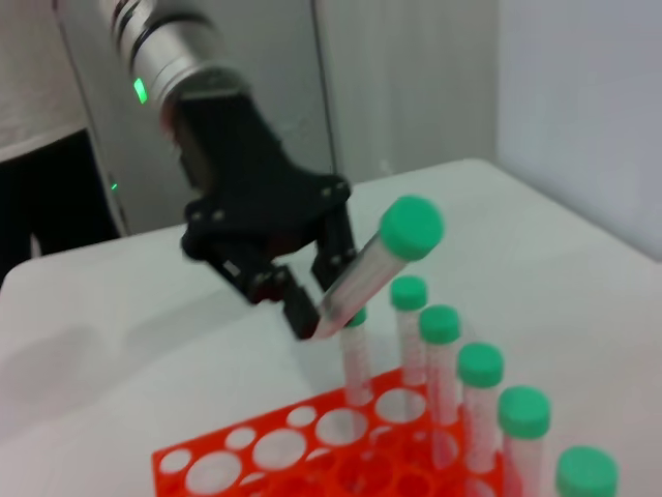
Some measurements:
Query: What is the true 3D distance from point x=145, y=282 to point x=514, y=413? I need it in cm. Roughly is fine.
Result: ~48cm
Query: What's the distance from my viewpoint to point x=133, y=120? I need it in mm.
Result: ~1909mm
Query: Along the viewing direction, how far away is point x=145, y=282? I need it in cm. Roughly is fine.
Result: ~65cm
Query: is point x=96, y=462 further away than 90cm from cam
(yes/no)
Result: no
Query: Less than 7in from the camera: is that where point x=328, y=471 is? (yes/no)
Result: no
